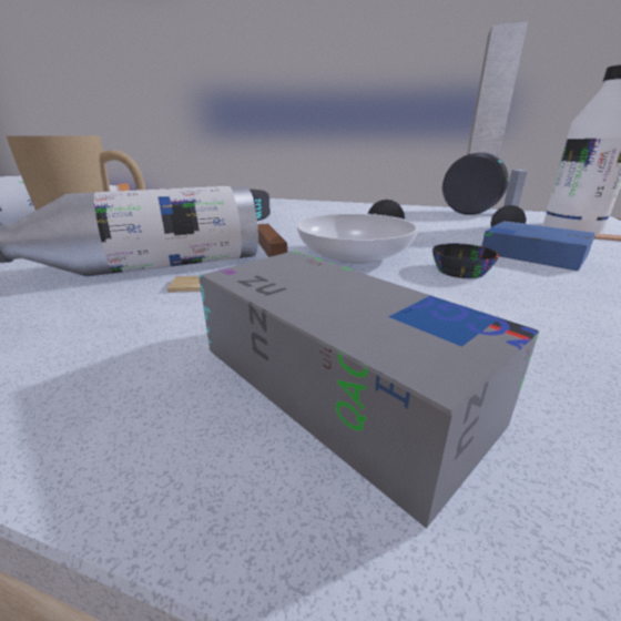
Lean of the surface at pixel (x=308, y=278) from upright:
90 deg
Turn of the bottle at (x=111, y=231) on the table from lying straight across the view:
23 deg
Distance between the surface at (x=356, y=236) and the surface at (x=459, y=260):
12.4 cm
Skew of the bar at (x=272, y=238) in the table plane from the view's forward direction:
18 deg
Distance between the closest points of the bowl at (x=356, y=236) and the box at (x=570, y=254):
7.1 cm
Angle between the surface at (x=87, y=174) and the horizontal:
87 deg
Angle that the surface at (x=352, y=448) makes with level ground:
90 deg
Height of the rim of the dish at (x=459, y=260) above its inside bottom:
1.5 cm
